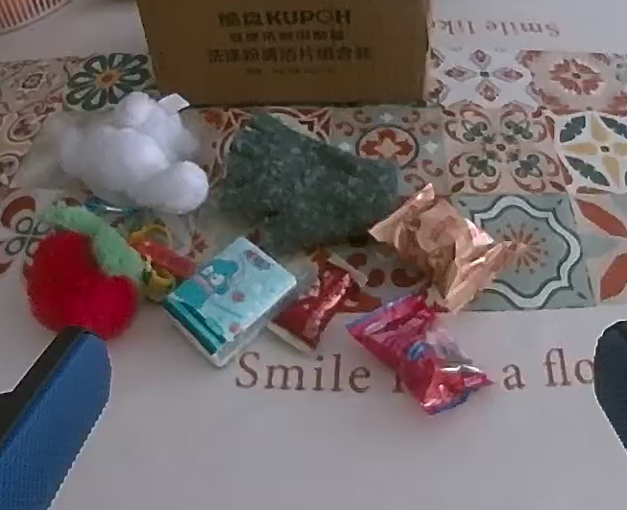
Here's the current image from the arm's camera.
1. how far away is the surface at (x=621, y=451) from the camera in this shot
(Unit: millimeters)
304 mm
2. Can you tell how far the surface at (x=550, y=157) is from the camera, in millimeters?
442 mm
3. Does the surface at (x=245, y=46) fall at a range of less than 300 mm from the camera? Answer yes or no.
no
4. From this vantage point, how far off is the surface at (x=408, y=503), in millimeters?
306 mm
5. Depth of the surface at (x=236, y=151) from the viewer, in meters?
0.424 m
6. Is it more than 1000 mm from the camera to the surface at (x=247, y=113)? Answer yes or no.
no
